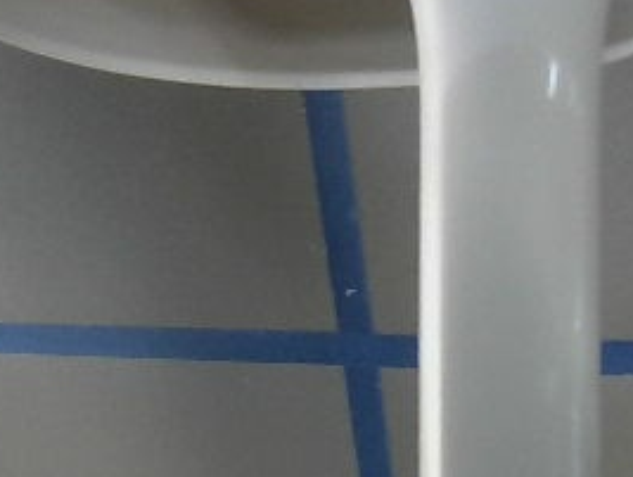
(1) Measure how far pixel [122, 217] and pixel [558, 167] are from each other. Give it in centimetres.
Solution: 17.4
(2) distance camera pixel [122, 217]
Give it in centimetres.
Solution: 29.0
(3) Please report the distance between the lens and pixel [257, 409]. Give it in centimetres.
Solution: 30.0
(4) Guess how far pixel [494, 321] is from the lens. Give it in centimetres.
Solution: 13.6
